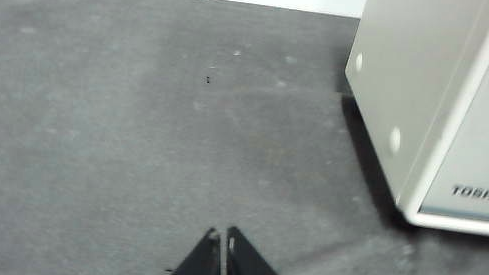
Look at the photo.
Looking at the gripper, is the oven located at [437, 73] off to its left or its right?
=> Right.
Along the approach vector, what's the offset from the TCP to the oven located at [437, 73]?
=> 146 mm.
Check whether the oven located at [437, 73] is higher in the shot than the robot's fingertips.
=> Yes.
